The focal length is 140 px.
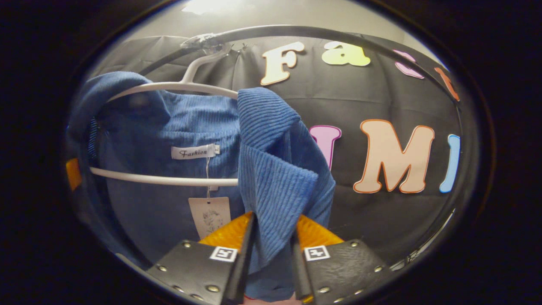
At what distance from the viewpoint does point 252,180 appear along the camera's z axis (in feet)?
0.357

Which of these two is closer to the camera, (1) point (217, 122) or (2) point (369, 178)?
(1) point (217, 122)

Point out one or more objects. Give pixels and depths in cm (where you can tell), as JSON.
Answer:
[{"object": "jacket", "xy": [271, 169], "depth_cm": 8.8}, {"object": "rail", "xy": [305, 30]}, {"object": "white neck label", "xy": [193, 151], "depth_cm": 12.5}, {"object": "paper tag", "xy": [209, 214], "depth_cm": 13.4}]

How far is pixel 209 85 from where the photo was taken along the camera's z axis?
0.100 m

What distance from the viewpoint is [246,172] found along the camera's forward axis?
112 mm

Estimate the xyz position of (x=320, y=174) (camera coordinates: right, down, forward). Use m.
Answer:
(0.072, 0.036, 0.185)

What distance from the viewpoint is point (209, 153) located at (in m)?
0.132

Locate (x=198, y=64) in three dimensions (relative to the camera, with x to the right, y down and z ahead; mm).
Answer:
(-71, -97, 91)

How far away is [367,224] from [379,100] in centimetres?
55.8

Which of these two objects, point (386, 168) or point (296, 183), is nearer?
point (296, 183)

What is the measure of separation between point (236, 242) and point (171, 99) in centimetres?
18.5

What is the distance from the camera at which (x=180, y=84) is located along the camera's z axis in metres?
0.085

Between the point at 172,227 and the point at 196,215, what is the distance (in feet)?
0.141

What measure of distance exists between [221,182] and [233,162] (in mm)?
30

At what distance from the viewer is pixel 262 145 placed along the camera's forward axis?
0.102 metres

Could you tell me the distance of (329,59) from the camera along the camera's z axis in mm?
468

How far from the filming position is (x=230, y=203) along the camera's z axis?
0.146 m

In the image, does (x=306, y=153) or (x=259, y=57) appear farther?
(x=259, y=57)
